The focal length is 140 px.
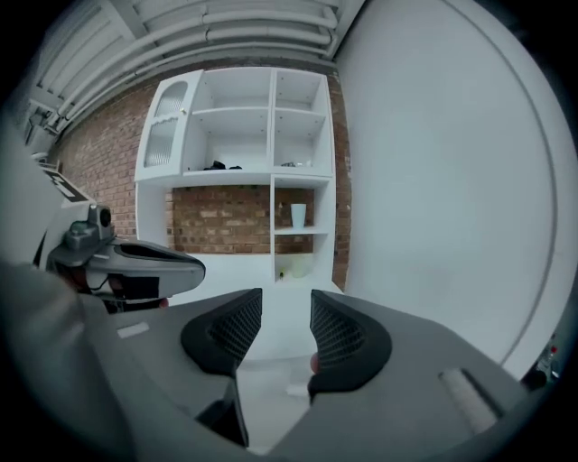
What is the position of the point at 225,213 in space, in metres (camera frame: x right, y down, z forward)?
(-0.424, -0.077, 0.844)

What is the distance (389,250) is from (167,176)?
3.797 ft

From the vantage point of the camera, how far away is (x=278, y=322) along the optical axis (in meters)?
0.38

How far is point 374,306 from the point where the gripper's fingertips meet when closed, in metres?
0.07

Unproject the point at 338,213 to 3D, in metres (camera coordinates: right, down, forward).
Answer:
(0.360, -0.088, 0.981)

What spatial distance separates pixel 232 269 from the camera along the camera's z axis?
786 millimetres

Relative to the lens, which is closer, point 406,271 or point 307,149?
point 406,271

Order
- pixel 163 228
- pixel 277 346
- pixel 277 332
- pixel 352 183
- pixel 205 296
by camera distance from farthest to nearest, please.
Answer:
pixel 352 183 > pixel 163 228 > pixel 205 296 > pixel 277 332 > pixel 277 346

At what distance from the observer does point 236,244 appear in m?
0.87

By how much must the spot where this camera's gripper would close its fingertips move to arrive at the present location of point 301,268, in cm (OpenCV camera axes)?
(6.3, 16.4, 55.5)

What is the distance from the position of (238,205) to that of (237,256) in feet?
1.08

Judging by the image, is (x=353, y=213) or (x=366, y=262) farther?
(x=353, y=213)

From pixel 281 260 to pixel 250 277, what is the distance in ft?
0.71

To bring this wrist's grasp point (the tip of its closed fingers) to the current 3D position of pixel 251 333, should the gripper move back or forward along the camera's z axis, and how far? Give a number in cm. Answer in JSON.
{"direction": "back", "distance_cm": 2.5}

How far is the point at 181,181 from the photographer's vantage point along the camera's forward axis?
58.4 centimetres

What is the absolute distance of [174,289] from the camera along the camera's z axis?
100mm

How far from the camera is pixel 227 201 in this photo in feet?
2.75

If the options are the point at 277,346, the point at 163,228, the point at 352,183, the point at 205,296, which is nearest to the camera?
the point at 277,346

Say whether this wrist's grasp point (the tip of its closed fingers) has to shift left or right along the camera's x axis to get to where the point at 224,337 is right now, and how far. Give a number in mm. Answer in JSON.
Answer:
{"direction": "left", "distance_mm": 27}

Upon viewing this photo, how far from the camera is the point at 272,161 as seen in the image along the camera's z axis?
1.835 ft

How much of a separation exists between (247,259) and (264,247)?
14.6cm

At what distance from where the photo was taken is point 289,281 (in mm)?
630

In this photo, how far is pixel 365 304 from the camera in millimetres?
68

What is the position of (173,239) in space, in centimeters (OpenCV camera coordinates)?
(-82.3, 10.3, 79.3)

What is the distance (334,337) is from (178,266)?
0.465 feet

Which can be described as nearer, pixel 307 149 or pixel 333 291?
pixel 333 291

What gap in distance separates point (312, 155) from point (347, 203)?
1.446 feet
